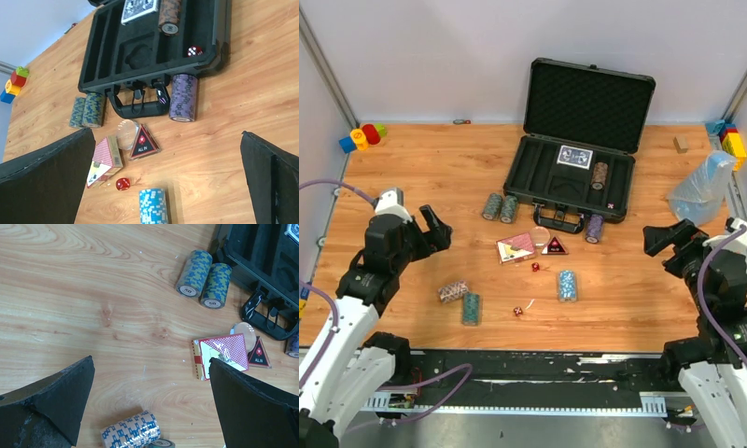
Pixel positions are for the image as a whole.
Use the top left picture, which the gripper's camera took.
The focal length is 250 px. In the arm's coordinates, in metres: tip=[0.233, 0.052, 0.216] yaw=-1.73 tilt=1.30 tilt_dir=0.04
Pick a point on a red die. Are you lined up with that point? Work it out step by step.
Red die: at (194, 51)
Where the gripper would land if it went straight down: (269, 166)
Error right in the image: about -0.074 m
Error up in the image: about 0.169 m
Image right, in the arm's axes = (cos(yaw), sin(yaw)) = (cos(-1.73), sin(-1.73)) = (-0.159, -0.987)
Image up, in the arm's axes = (-sin(yaw), cos(yaw)) = (0.987, -0.159)
Move = error right * image right + error up * image up = -0.074 * (-0.159, -0.987) + 0.169 * (0.987, -0.159) = (0.179, 0.046) m
Goal = tip + move = (0.233, 0.052) + (0.179, 0.046) = (0.412, 0.098) m
Distance to move = sqrt(0.179^2 + 0.046^2) = 0.185 m
Lined up (within 0.02 m)? 0.185 >= 0.02, so no
